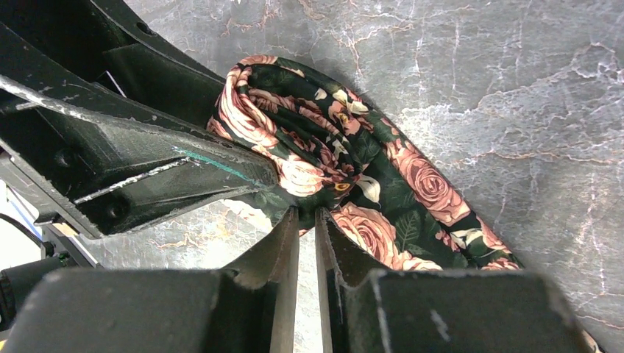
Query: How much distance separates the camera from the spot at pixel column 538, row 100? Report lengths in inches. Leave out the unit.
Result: 4.5
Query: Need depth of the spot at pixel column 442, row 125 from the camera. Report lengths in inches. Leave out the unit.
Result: 5.3
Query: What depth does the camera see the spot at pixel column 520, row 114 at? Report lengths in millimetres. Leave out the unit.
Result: 118
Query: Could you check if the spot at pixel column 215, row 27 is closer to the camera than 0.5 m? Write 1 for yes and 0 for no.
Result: 1
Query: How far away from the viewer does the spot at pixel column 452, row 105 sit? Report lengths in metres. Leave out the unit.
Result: 0.131
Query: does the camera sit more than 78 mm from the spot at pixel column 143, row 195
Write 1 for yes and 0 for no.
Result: 1
